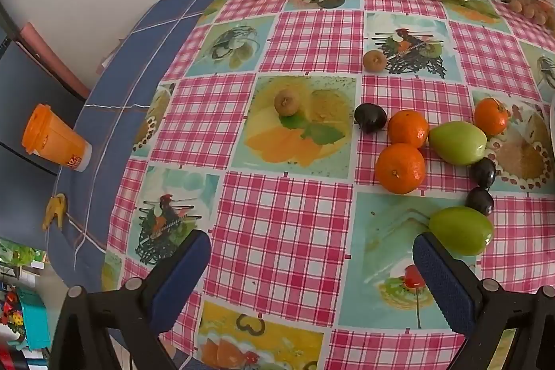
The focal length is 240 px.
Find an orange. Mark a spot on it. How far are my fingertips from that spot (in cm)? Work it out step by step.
Where the fingertips would meet: at (309, 223), depth ≈ 13.1 cm
Orange: at (399, 169), depth ≈ 16.9 cm
Forward = object depth - fingertip depth = 16.9 - 13.1 = 3.8 cm
Right of the fingertips ≈ 6.6 cm
Down from the fingertips ≈ -2.7 cm
Distance = sqrt(forward^2 + right^2 + down^2) = sqrt(3.8^2 + 6.6^2 + (-2.7)^2) = 8.1 cm
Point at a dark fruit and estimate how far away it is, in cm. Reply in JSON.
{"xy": [478, 198], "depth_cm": 16.4}
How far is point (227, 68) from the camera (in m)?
0.29
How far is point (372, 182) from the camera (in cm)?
20.3
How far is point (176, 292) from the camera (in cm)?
6.9
